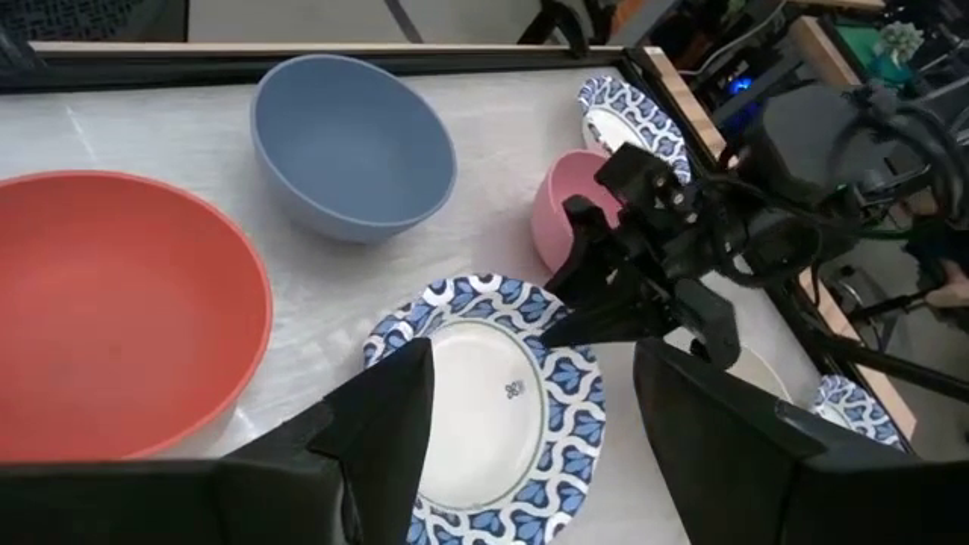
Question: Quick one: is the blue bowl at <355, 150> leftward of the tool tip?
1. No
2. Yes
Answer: 2

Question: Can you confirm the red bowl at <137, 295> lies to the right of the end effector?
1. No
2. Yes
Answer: 1

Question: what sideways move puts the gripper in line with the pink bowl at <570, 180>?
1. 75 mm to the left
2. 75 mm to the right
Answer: 2

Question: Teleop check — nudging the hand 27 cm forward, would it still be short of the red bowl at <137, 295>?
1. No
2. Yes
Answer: 1

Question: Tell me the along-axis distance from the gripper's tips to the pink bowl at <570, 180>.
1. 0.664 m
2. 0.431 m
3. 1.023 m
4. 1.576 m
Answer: 2

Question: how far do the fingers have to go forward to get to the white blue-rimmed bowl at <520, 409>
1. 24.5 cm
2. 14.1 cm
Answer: 1

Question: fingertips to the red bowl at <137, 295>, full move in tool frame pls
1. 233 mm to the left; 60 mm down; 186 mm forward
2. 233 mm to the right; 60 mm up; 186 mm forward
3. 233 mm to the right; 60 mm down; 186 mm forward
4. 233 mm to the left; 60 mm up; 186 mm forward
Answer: 1

